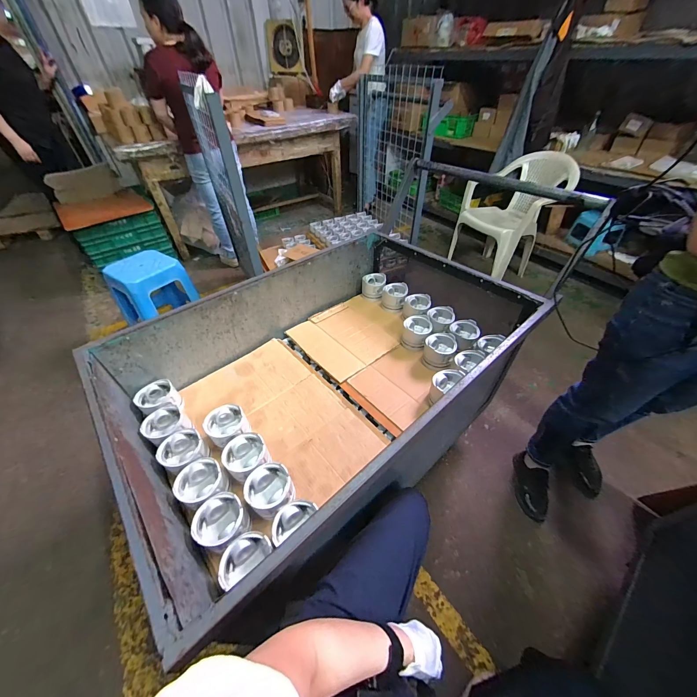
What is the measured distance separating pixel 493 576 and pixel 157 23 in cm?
281.0

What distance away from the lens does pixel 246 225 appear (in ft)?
4.503

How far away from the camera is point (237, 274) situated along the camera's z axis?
2.326 meters

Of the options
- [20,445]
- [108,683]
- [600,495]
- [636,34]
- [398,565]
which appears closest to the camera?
[398,565]

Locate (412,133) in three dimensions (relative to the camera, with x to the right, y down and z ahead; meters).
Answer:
(0.349, -1.176, 1.628)

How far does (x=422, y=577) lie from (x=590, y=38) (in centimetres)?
278.7

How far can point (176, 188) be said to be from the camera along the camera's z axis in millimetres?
2155

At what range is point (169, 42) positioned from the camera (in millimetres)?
1539

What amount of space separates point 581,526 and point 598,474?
8.02 inches

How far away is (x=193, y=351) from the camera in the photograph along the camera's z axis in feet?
3.201

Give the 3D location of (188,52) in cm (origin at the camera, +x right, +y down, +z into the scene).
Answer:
(-85.4, -158.3, 158.6)

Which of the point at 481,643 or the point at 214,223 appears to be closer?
the point at 481,643

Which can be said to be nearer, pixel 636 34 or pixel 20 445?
pixel 20 445

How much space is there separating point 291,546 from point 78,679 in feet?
3.124

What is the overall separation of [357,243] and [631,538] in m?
1.455

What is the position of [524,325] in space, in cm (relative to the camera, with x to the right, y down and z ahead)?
(46.7, -6.0, 78.7)

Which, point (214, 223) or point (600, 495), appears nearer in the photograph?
point (600, 495)

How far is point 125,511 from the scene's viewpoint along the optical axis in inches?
18.91

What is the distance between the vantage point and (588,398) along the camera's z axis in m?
0.861

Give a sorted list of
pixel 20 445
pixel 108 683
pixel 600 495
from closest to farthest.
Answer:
pixel 108 683 → pixel 600 495 → pixel 20 445

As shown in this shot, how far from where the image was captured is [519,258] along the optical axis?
2.160 m

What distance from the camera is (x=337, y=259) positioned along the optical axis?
3.978ft

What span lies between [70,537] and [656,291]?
1.848 meters
